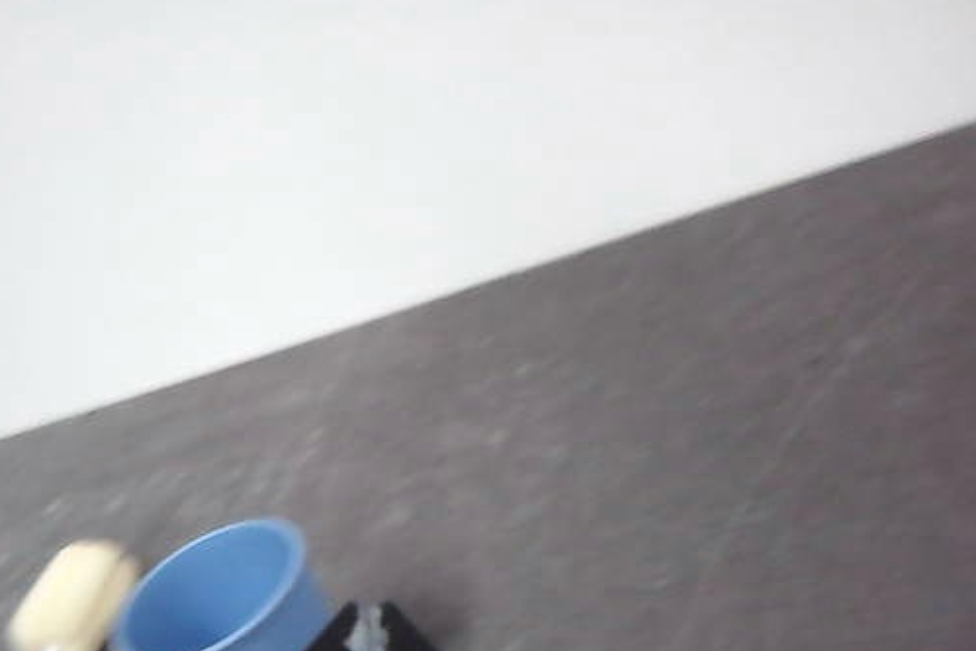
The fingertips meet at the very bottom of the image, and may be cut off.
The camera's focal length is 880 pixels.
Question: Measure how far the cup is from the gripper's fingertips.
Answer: 256mm

